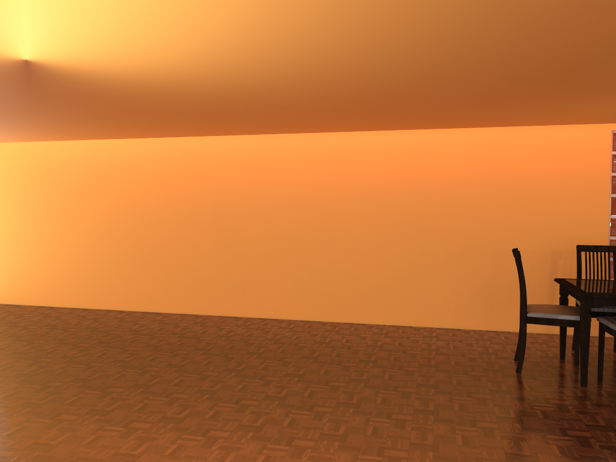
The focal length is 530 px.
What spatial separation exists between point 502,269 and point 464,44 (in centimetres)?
300

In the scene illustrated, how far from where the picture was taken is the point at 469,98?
3081 millimetres

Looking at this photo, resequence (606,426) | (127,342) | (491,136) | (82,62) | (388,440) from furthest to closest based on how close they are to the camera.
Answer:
(491,136)
(127,342)
(606,426)
(388,440)
(82,62)

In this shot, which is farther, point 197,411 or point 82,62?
point 197,411

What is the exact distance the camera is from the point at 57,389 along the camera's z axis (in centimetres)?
317

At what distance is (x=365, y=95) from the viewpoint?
300 cm

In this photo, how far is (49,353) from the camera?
12.9 feet

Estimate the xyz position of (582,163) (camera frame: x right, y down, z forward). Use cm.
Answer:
(229, -56, 445)

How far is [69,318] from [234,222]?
6.04ft

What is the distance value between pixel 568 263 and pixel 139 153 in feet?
13.7

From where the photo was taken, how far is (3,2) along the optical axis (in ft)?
5.36

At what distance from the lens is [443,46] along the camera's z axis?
6.81 feet

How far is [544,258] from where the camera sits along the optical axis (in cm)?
456

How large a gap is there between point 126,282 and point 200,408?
2.98 m

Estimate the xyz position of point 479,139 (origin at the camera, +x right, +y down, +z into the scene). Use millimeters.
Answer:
(1492, -797, 4635)

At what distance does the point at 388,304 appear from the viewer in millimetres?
4887

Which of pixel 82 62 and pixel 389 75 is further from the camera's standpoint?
pixel 389 75

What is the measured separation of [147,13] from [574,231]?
3967mm

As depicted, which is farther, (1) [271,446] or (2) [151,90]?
(2) [151,90]

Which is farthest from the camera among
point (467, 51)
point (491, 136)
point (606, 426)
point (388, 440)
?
point (491, 136)

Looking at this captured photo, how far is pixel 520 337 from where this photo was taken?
375cm

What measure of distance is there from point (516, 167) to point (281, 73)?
282 cm

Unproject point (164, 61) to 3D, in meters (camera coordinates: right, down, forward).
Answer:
(-0.62, -0.73, 2.31)
